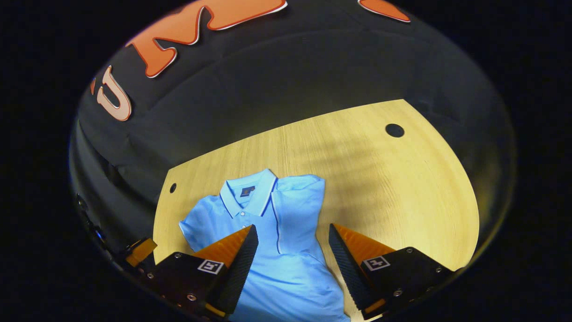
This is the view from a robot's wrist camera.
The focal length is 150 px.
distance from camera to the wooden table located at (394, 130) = 298 mm.
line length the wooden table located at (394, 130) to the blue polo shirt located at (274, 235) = 389 mm.
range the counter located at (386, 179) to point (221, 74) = 421 mm.
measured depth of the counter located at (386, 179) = 243 mm.
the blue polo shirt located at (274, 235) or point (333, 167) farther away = Point (333, 167).
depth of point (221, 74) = 253 mm.
